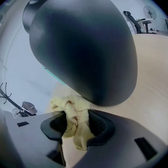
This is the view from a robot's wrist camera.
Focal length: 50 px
<question>Straight-line distance, point column 69, row 92 to the cloth at column 70, row 110?
(1) 0.505 m
(2) 0.268 m</question>
<answer>2</answer>
<question>Is point column 69, row 92 farther from the camera than the cloth at column 70, row 110, or is it the other way around?
(1) the cloth at column 70, row 110
(2) point column 69, row 92</question>
<answer>2</answer>
<question>How far is point column 43, row 88 from where the picture was taken?
(1) 0.611 m
(2) 0.928 m
(3) 1.410 m
(4) 0.402 m</question>
<answer>2</answer>
<question>What's the camera's distance to point column 78, row 118?
(1) 0.053 m
(2) 0.139 m
(3) 0.086 m
(4) 0.224 m</question>
<answer>3</answer>
<question>how far away is point column 32, row 63 from the camera in this shot
(1) 1.327 m
(2) 5.480 m
(3) 0.653 m
(4) 2.697 m</question>
<answer>3</answer>
<question>Point column 64, row 88 is how far from the camera?
(1) 0.856 m
(2) 0.446 m</question>
<answer>2</answer>
<question>how far away is point column 43, row 85 from the camera in this shot
(1) 0.421 m
(2) 0.092 m
(3) 0.898 m
(4) 0.197 m</question>
<answer>3</answer>
<question>Point column 64, row 88 to point column 82, row 116, how far?
(1) 0.603 m
(2) 0.902 m
(3) 1.348 m
(4) 0.403 m</question>
<answer>4</answer>
